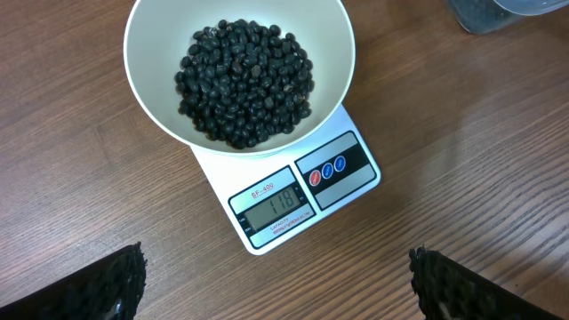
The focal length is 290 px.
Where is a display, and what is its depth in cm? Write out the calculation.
Position in the image: (268, 212)
Edge pixels: (249, 222), (295, 194)
Apparent size = sqrt((295 - 249)^2 + (222 - 194)^2) = 54 px
Physical size ≈ 5.1 cm
Depth = focal length * physical size / apparent size = 290 * 5.1 / 54 = 27.4 cm
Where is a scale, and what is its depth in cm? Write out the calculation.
Position in the image: (281, 190)
Edge pixels: (222, 204), (357, 130)
Apparent size = sqrt((357 - 222)^2 + (204 - 130)^2) = 154 px
Physical size ≈ 15.1 cm
Depth = focal length * physical size / apparent size = 290 * 15.1 / 154 = 28.4 cm
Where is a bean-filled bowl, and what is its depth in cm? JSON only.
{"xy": [240, 65], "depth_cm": 25.7}
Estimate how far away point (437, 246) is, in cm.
30.2
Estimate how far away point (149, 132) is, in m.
0.297
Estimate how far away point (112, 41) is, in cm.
31.0
